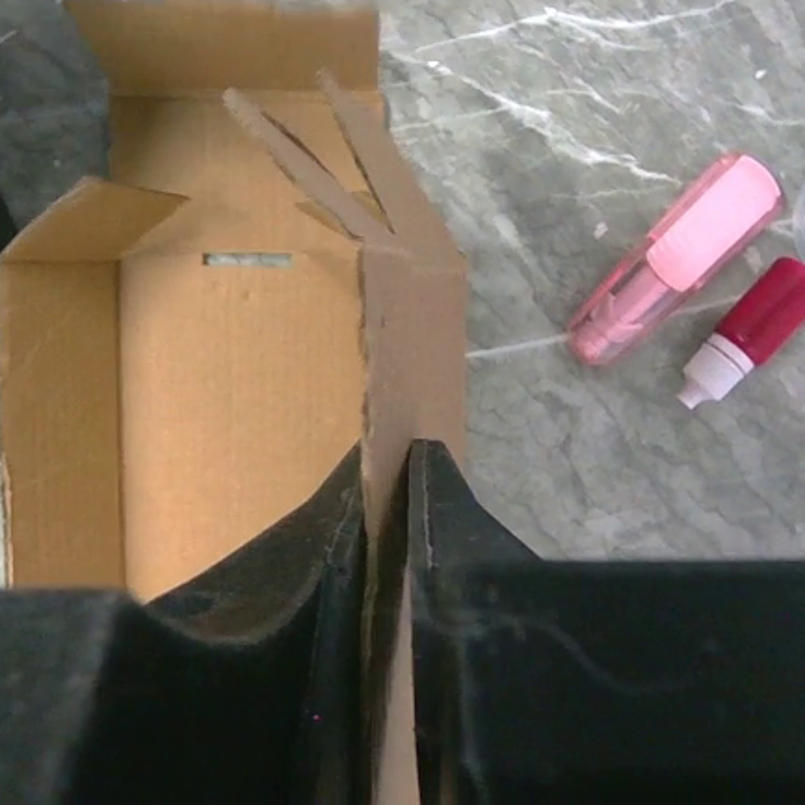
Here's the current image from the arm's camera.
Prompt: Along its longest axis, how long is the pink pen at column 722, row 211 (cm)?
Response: 8.6 cm.

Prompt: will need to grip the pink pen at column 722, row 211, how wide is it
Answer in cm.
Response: 2.5 cm.

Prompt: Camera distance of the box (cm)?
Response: 26.3 cm.

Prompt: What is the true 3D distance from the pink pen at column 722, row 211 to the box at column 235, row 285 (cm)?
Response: 16.1 cm.

